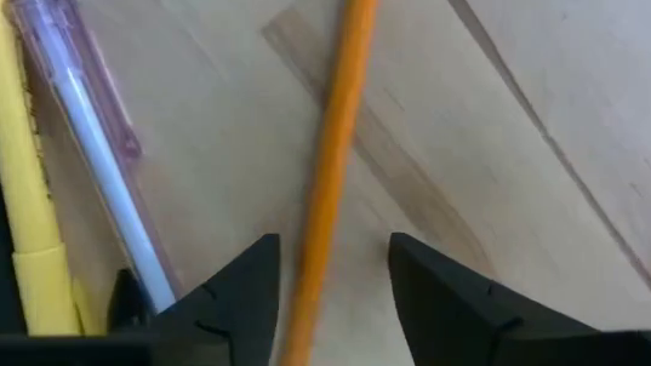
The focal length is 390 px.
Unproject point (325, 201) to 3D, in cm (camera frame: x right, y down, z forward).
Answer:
(0.0, 0.5, 10.7)

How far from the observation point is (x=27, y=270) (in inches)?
3.77

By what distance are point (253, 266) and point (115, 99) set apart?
0.198ft

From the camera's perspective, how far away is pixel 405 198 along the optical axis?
0.114m

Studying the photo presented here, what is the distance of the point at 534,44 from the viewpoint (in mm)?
111

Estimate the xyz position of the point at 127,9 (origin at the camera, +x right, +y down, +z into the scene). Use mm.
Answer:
(-51, -45, 100)

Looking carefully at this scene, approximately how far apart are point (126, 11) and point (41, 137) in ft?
0.130

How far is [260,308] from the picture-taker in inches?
2.98

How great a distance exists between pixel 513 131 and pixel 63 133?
0.400 feet

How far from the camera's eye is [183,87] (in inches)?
4.13

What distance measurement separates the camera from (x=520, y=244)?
11.8cm

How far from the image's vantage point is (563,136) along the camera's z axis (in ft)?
0.377

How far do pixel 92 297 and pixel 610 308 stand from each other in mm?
153

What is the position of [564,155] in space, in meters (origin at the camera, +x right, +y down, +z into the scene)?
(0.068, -0.008, 0.116)

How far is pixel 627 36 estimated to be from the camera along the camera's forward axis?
0.114 meters

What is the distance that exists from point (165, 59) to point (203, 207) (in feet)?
0.135

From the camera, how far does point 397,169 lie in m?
0.113

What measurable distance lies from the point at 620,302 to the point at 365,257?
8.0 cm
